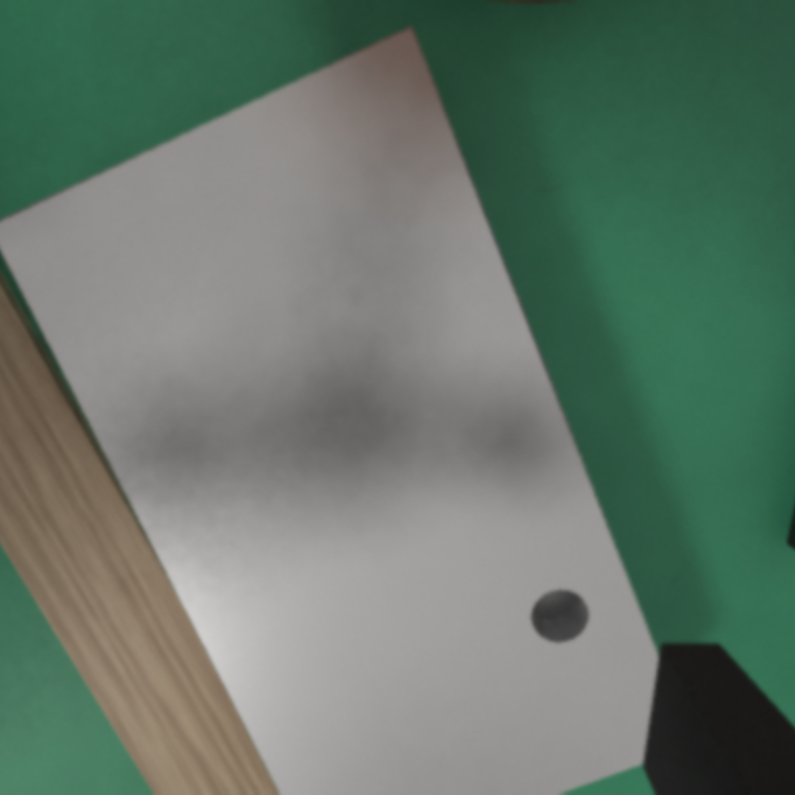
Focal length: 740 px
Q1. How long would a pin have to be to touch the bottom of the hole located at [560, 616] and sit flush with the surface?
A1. About 1.0 centimeters

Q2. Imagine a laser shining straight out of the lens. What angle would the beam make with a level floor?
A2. About 79°

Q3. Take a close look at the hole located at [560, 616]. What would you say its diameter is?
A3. About 1.1 centimeters

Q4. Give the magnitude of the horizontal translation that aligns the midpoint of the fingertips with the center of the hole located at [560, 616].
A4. About 5.0 centimeters

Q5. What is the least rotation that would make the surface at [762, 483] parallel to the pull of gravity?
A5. About 90°

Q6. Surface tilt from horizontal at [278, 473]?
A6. About 0°

